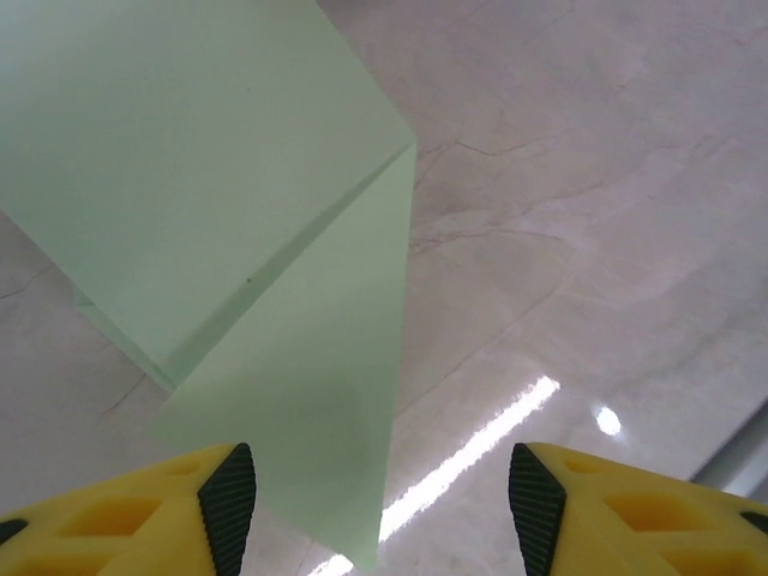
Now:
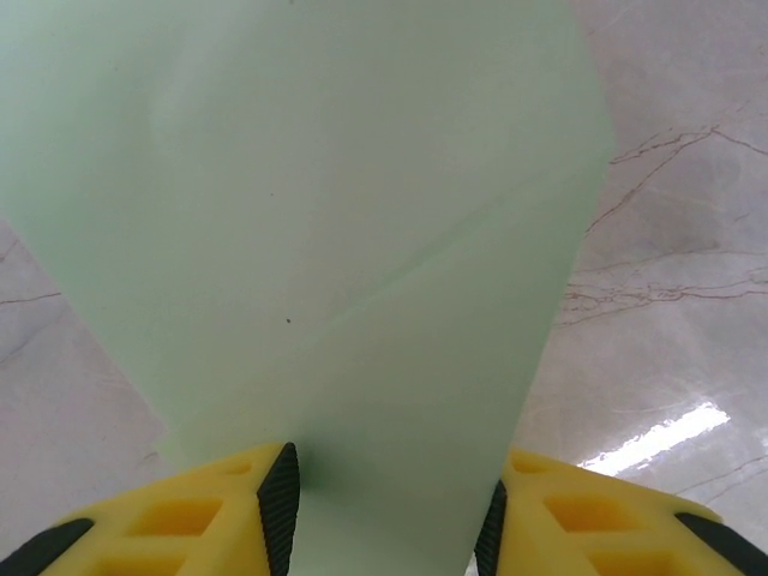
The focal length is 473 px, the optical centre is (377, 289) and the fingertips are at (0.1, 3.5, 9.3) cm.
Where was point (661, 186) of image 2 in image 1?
[435, 175]
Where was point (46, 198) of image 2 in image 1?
out of view
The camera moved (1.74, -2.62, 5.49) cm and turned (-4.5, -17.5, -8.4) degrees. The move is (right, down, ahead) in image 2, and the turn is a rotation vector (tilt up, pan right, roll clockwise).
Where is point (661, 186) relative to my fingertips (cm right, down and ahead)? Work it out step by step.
In image 1: (435, 175)
Lens distortion: small
Without the rotation = (435, 175) rotated by (4.5, 17.5, 8.4) degrees = (617, 144)
Parallax in x = 617 - 661 = -44 px
Pixels from centre = 617 - 377 = 240 px
Depth = (focal length * move right - pixels from centre * move ahead) / parallax = (473 * 1.74 - 240 * 5.49) / (-44) = (823.02 - 1317.6) / (-44) = -494.58 / (-44) = 11.2 cm
Right of the camera = (x - centre x) * depth / focal length = (661 - 377) * 11.2 / 473 = 6.7 cm
Down from the camera = (y - centre y) * depth / focal length = (186 - 289) * 11.2 / 473 = -2.4 cm
From the fingertips = (right, down, depth) - fingertips = (6.7, -2.4, 11.2) - (0.1, 3.5, 9.3) = (6.6, -5.9, 1.9) cm
Would closing now pinch that exact spot? no
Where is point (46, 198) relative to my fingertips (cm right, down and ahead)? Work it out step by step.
In image 1: out of view, so can't triangulate
Depth by eye: about 12.4 cm
Right of the camera = (x - centre x) * depth / focal length = (46 - 377) * 12.4 / 473 = -8.7 cm
Down from the camera = (y - centre y) * depth / focal length = (198 - 289) * 12.4 / 473 = -2.4 cm
From the fingertips = (right, down, depth) - fingertips = (-8.7, -2.4, 12.4) - (0.1, 3.5, 9.3) = (-8.8, -5.9, 3.1) cm
Would closing now pinch that exact spot? no
